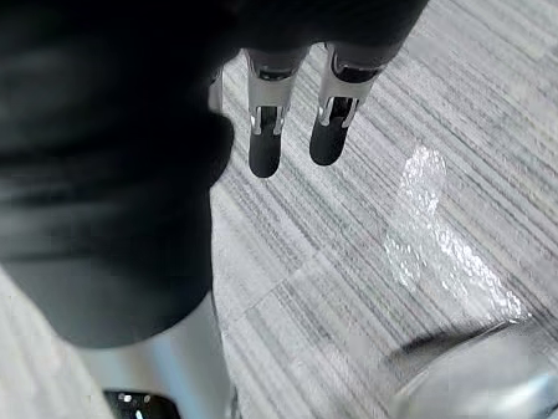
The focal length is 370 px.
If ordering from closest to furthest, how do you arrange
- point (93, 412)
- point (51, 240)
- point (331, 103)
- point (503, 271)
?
point (51, 240), point (331, 103), point (503, 271), point (93, 412)

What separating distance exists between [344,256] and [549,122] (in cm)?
31.8

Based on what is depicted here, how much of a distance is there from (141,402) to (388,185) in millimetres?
542

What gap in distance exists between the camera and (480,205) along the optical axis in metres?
0.541

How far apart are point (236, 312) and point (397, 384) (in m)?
0.254

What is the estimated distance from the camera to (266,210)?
62.0 cm

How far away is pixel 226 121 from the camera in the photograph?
0.065 m

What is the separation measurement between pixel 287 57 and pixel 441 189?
501mm

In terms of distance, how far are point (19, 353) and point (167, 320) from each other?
98.1cm

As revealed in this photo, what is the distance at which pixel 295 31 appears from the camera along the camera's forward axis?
0.064 meters

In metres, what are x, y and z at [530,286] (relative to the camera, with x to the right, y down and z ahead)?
(0.313, 0.098, 0.503)

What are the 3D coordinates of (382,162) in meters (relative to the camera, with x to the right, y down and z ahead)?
(0.150, -0.069, 0.583)

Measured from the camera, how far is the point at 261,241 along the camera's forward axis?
610mm

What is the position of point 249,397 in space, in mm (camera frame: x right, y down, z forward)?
(-48, 295, 571)

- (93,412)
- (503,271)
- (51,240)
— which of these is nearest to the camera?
(51,240)

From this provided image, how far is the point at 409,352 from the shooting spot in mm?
508

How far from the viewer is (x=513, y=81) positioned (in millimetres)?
564

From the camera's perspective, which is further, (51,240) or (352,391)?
(352,391)

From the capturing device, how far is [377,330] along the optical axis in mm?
524

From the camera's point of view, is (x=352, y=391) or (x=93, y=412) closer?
(x=352, y=391)

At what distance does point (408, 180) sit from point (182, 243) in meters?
0.541

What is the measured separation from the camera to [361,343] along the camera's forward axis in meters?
0.527

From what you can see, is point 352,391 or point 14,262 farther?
point 352,391
